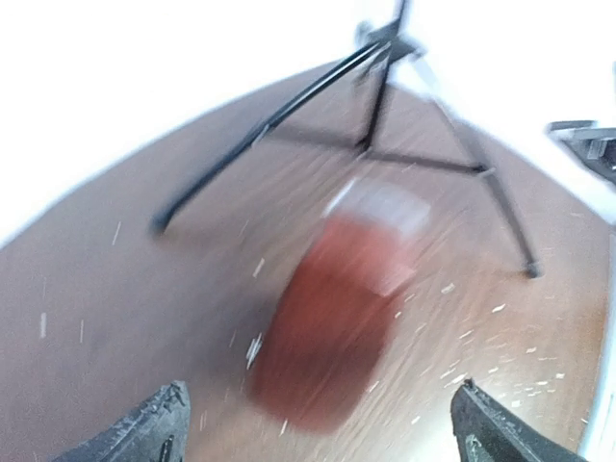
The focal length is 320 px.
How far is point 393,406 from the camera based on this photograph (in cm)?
25.9

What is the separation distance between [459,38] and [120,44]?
1.977 feet

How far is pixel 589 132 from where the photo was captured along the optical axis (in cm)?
22.1

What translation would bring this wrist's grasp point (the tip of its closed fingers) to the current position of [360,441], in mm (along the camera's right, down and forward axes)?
(36, 119, 145)

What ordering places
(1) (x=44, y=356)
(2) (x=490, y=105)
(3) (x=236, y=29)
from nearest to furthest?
1. (1) (x=44, y=356)
2. (3) (x=236, y=29)
3. (2) (x=490, y=105)

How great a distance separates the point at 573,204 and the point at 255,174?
1.833 feet

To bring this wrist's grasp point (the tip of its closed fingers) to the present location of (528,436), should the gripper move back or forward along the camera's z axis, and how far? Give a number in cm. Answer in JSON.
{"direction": "back", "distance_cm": 3.7}

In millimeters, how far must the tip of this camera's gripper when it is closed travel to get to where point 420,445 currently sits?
214

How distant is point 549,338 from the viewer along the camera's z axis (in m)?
0.309

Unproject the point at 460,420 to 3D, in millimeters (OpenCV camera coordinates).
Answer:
(45, 57, 85)

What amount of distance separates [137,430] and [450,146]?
22.07 inches

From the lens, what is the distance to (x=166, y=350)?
26.6cm

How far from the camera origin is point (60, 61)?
0.263 metres

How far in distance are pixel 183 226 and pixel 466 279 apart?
33.2 cm

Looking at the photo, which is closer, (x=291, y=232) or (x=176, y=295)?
(x=176, y=295)

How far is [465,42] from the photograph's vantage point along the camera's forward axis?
1.710ft

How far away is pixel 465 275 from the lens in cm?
35.1

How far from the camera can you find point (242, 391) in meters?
0.254

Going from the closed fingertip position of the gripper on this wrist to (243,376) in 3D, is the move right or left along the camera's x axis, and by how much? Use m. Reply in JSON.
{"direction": "left", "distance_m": 0.066}

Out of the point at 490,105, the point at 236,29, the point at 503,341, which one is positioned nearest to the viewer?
the point at 503,341

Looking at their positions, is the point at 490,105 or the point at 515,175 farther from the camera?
the point at 490,105

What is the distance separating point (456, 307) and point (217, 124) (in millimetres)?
426

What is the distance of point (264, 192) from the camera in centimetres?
39.3

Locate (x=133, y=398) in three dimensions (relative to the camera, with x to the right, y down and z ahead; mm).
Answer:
(-164, 141, 234)

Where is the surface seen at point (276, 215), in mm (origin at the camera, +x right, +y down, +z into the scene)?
(-47, -30, 374)

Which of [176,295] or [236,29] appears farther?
[236,29]

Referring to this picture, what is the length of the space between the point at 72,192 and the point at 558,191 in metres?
0.805
